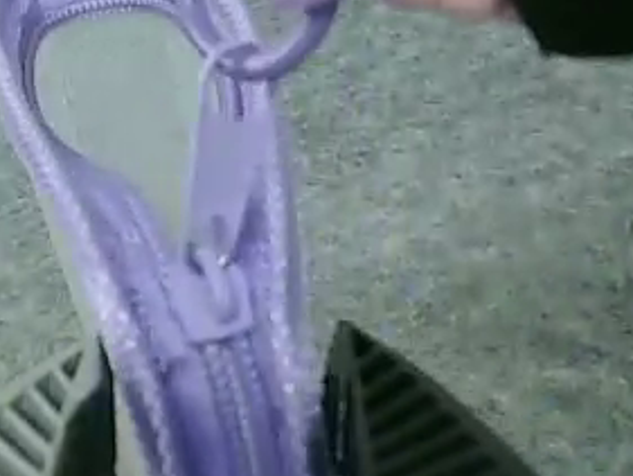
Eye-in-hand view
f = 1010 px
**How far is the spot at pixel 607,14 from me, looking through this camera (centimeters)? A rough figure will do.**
The depth is 9 cm.

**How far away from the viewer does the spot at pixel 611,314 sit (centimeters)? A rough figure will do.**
It's 38 cm away.

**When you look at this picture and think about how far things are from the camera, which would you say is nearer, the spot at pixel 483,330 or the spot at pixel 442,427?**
The spot at pixel 442,427 is nearer.

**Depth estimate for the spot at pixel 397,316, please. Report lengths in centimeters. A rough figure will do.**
Roughly 39 cm from the viewpoint.

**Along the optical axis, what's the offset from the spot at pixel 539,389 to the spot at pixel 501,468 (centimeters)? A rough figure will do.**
Depth difference is -25 cm.

